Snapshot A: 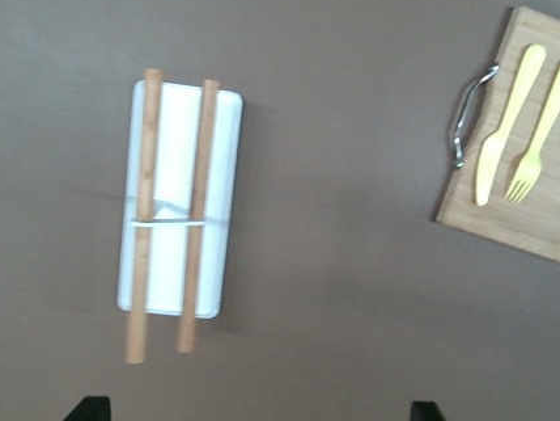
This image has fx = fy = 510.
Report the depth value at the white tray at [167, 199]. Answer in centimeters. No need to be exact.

49cm

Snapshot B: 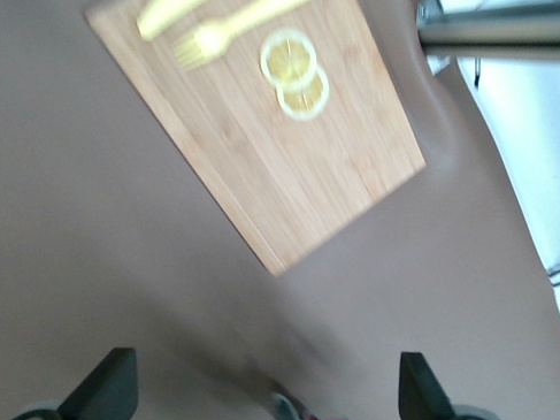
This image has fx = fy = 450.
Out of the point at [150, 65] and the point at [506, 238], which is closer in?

the point at [150, 65]

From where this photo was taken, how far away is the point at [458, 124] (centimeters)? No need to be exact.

57cm

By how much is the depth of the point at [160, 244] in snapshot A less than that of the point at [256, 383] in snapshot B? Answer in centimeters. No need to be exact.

9cm

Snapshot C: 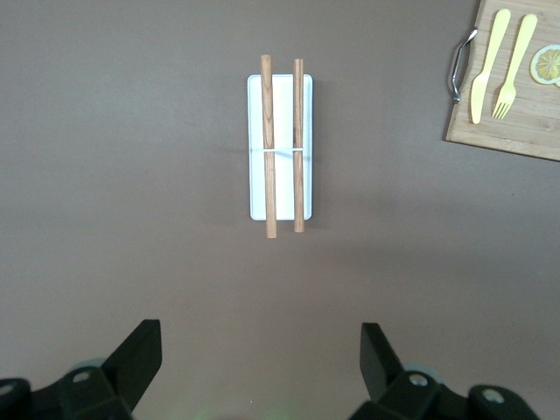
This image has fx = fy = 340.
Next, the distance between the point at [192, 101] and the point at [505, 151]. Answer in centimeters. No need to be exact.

54cm

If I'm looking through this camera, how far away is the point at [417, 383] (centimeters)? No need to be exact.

10cm

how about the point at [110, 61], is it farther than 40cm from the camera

yep

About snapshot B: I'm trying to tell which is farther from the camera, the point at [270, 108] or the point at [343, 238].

the point at [343, 238]

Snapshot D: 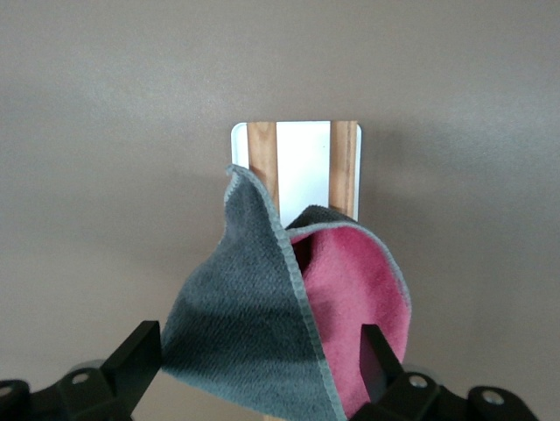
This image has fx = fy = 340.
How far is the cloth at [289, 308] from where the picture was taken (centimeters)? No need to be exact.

14cm

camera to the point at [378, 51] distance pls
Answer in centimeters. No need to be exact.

27cm

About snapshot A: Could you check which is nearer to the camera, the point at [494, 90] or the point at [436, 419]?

the point at [436, 419]

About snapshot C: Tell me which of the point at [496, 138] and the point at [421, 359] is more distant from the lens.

the point at [421, 359]

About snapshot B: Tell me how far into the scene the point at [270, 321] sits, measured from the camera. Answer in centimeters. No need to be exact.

57cm

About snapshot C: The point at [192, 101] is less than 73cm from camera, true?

yep

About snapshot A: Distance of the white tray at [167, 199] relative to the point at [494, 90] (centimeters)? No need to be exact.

36cm

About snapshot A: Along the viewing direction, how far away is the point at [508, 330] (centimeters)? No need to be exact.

59cm

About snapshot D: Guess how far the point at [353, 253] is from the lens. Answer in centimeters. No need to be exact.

19cm

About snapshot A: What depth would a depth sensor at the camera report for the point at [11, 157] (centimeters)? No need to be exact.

52cm

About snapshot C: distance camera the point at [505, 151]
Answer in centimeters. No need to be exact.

58cm

